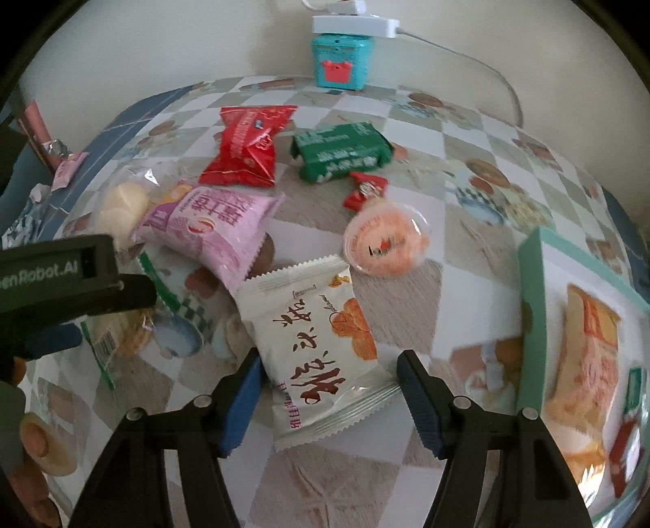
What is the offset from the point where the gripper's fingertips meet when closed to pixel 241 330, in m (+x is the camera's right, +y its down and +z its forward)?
(-0.051, -0.012, 0.004)

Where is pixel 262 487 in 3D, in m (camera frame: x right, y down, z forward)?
(-0.035, 0.105, 0.095)

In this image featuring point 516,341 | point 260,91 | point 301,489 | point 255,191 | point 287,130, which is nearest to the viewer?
point 301,489

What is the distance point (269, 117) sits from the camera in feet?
0.535

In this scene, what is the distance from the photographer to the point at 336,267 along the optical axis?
0.429ft

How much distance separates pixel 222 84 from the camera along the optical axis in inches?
12.27

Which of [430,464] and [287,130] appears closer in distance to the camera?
[430,464]

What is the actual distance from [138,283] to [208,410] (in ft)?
0.252

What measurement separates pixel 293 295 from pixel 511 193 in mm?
230

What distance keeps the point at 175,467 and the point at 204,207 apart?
155 mm

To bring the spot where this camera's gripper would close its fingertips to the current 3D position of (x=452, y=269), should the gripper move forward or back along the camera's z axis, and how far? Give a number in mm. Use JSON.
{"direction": "forward", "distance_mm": 20}

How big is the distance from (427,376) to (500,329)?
0.083 m

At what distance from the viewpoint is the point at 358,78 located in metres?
0.260

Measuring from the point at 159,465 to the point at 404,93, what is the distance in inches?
17.72

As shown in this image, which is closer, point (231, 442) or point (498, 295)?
point (231, 442)

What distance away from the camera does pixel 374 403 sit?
0.102 meters

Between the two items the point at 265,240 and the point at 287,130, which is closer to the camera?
the point at 265,240

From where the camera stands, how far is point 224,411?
0.231 ft

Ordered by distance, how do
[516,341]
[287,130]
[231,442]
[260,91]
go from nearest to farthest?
[231,442]
[516,341]
[287,130]
[260,91]

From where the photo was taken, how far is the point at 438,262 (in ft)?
0.498

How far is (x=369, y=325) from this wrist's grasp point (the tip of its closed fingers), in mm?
26

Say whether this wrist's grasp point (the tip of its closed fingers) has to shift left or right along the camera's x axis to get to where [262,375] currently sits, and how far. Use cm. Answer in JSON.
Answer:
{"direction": "left", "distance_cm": 3.3}

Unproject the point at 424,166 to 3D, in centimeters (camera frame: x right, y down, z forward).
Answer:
(8.5, -10.7, 19.5)

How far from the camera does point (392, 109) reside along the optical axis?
0.248 meters

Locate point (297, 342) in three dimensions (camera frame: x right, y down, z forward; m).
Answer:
(-0.014, 0.025, 0.109)

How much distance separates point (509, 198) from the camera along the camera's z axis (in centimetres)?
18.4

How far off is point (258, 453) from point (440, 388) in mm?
94
